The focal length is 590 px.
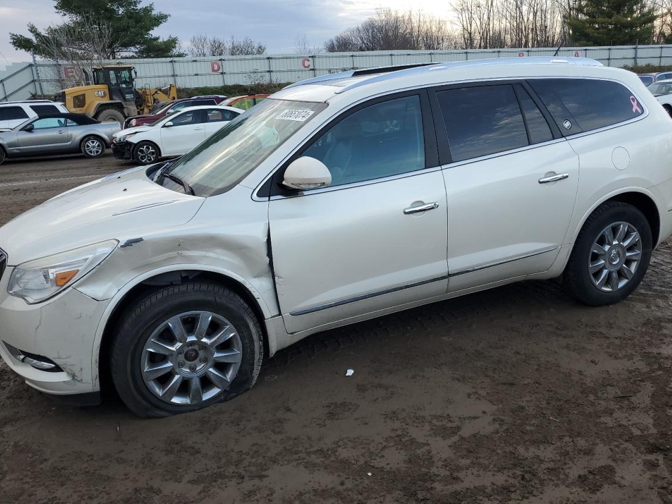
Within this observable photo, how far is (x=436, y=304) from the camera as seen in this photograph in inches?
192

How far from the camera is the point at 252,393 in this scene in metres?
3.67

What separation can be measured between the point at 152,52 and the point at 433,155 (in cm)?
4710

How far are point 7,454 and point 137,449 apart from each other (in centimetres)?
69

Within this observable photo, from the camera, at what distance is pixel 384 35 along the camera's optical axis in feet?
238

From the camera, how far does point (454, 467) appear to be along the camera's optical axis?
2864 millimetres

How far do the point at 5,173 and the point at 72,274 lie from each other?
589 inches

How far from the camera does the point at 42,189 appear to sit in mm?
12323

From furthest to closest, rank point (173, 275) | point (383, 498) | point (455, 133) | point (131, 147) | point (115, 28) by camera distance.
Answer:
point (115, 28)
point (131, 147)
point (455, 133)
point (173, 275)
point (383, 498)

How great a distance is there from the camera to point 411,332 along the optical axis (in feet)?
14.3

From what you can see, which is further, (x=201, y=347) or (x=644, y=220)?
(x=644, y=220)

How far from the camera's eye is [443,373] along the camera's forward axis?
12.3 feet

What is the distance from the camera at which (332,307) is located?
11.9 ft

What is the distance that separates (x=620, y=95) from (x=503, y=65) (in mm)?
1015

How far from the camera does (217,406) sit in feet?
11.6

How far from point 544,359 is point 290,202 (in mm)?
1936

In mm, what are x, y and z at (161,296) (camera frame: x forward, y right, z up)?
(3247, -944, -243)

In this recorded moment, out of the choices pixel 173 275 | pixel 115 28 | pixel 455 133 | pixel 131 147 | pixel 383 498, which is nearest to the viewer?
pixel 383 498

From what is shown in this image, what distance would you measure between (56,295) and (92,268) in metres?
0.22

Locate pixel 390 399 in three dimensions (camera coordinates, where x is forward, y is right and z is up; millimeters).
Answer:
(3504, 319, -867)

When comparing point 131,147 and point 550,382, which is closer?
point 550,382

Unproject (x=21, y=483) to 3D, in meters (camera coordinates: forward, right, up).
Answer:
(2.96, -1.54, -1.13)

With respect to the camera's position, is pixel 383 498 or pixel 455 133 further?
pixel 455 133
